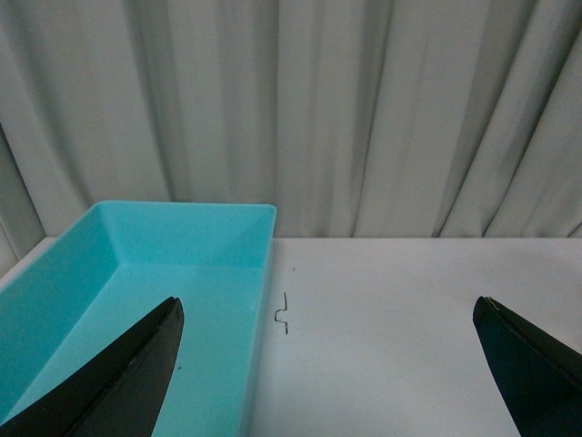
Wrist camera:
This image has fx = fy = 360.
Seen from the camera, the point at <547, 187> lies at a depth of 537 mm.
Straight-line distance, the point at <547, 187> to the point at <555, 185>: 10 mm.
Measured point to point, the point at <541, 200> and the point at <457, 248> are 144 mm apart.
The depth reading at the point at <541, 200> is 554 mm.
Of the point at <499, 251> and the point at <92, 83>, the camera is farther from the point at <499, 251>.
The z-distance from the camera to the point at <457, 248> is 573 mm.
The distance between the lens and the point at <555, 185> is 535 mm.
